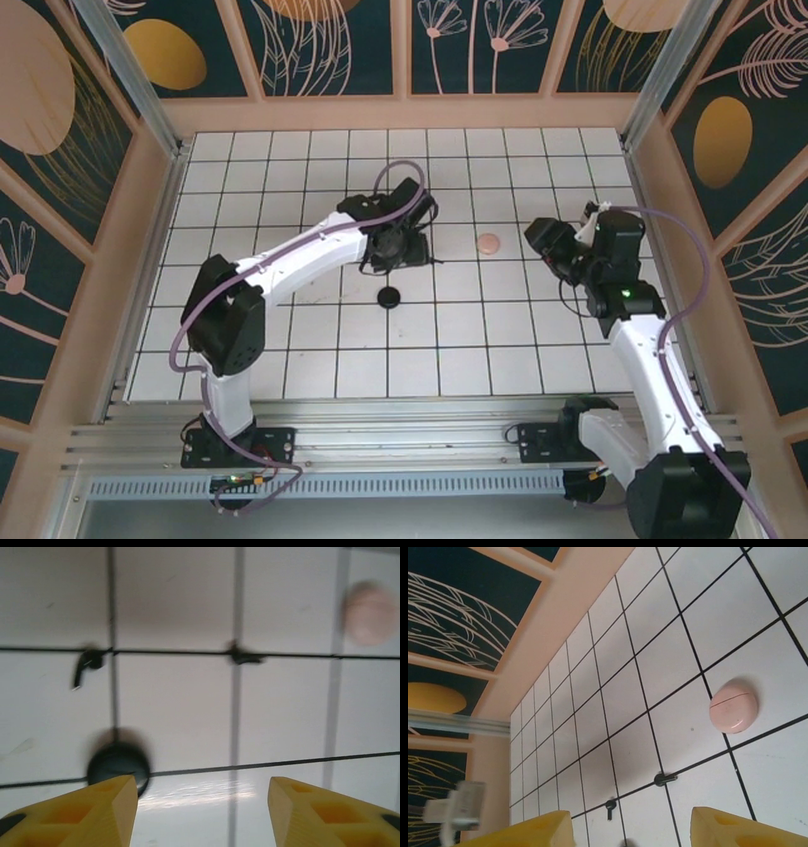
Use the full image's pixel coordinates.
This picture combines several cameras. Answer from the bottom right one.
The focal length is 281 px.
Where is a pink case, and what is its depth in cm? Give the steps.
Pixel: (733, 705)
Edge pixels: (718, 691), (751, 724)
Apparent size = √((751 − 718)² + (724 − 691)²) = 47 px
Actual size ≈ 4.8 cm
Distance = focal length × actual size ÷ apparent size = 281 × 4.8 ÷ 47 = 28.7 cm
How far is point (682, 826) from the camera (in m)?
0.328
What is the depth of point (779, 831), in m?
0.070
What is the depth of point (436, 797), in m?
0.776
